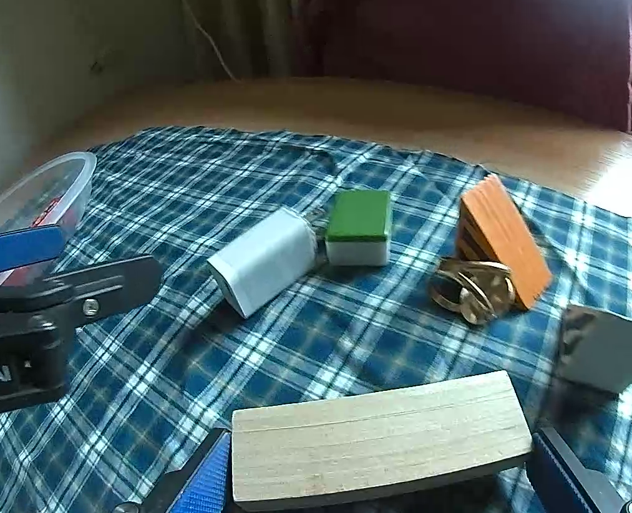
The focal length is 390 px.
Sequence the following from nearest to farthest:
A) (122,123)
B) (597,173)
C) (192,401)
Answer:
1. (192,401)
2. (597,173)
3. (122,123)

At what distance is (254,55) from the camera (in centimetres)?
72.0

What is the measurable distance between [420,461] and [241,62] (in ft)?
2.631

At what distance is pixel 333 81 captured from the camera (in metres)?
0.430

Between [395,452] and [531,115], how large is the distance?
0.347m

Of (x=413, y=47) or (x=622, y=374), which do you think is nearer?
(x=622, y=374)

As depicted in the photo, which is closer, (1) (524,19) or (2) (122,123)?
(1) (524,19)

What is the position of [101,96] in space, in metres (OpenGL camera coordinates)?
(-0.456, 0.347, -0.664)

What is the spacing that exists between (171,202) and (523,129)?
291 millimetres

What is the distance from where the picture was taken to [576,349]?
10.7 cm

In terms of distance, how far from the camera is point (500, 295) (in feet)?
0.456

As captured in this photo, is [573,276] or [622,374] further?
[573,276]

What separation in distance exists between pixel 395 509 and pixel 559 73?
42.4cm

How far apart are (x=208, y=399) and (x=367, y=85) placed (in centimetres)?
37.2

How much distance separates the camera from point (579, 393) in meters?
0.113

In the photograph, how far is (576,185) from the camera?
218mm

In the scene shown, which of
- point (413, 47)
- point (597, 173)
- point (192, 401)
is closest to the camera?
point (192, 401)

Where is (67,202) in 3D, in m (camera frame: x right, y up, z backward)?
(-0.186, 0.048, -0.242)

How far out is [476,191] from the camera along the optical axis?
0.151 metres

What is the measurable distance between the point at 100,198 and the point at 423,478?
13.33 inches

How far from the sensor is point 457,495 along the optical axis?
9.9 centimetres

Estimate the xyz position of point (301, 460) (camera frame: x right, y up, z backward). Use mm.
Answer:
(-6, -57, -98)

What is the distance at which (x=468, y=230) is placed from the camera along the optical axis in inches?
6.00
